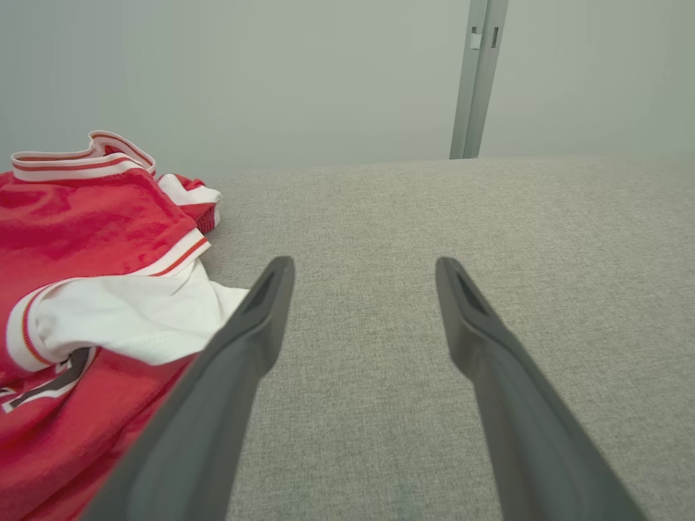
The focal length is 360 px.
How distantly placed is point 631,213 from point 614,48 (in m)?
0.553

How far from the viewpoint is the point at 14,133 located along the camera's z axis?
1.913 feet

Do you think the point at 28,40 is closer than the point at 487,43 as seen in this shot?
Yes

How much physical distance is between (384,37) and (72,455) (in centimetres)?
65.9

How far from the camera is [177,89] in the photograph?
0.581m

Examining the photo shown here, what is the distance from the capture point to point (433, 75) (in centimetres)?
64.1

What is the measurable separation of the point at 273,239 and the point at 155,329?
14.8 centimetres

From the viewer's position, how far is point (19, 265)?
21.6 centimetres

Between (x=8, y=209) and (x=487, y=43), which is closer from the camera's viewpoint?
(x=8, y=209)

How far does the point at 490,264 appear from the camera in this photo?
0.265m

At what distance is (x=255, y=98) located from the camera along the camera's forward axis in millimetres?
614

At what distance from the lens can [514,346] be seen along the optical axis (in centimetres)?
7.7

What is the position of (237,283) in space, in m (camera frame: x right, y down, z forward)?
(-0.079, 0.016, 0.257)

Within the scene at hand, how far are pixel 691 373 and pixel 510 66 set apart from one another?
0.638 meters

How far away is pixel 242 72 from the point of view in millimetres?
581

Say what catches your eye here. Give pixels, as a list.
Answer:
- garment (35, 289)

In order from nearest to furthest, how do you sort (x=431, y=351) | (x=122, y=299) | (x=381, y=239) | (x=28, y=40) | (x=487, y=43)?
(x=122, y=299)
(x=431, y=351)
(x=381, y=239)
(x=28, y=40)
(x=487, y=43)

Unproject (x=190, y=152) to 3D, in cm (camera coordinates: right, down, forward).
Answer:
(-29.4, -20.4, 66.1)
